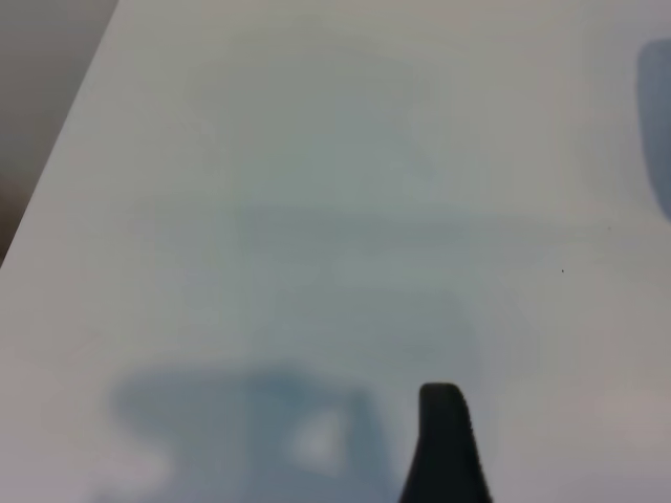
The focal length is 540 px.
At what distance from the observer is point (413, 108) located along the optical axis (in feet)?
0.957

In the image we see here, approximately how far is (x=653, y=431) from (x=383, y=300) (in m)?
0.115

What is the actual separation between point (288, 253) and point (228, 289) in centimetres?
3.2

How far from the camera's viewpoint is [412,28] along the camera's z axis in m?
0.324

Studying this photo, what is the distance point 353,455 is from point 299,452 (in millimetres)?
21

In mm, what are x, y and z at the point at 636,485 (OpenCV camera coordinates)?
(108, 91, 201)

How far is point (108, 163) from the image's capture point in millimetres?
273

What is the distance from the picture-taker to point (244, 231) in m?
0.253

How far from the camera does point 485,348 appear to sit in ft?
0.739

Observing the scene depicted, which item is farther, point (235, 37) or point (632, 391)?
point (235, 37)

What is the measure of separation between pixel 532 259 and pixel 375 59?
145 mm

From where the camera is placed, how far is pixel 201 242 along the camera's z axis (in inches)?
9.85

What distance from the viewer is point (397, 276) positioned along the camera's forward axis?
242mm

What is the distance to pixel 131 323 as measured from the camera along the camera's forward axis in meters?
0.230

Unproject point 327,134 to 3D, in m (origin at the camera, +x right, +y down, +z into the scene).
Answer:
(-0.008, -0.054, 0.283)

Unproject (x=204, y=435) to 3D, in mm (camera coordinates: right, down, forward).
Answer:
(-53, 76, 209)

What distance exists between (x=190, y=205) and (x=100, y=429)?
0.104 metres

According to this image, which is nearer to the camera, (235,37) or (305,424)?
(305,424)

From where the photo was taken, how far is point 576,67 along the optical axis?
0.308 meters

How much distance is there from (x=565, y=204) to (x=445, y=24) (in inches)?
5.37
